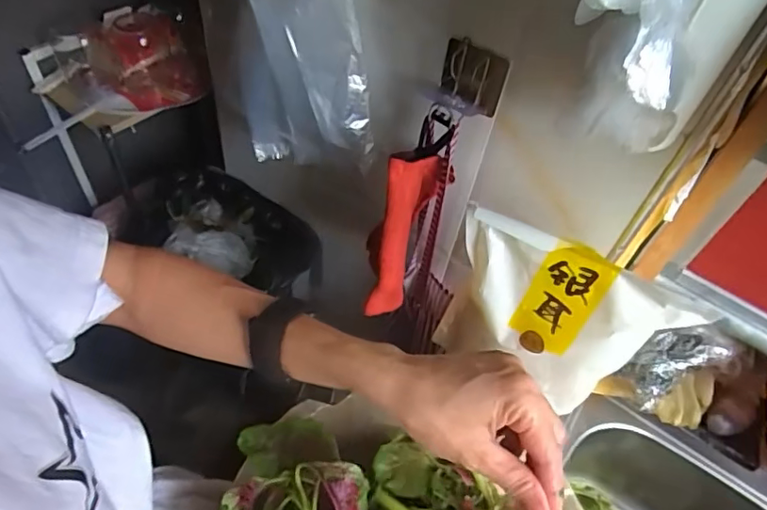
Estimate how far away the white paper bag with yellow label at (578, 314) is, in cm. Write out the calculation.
Endpoints: (471, 205), (703, 325)
Actual size ≈ 24.5 cm
Size in the image = √((703 - 471)² + (325 - 205)²) = 261 px
Focal length ≈ 530 px
Depth = focal length × actual size / size in the image = 530 × 24.5 / 261 = 49.8 cm
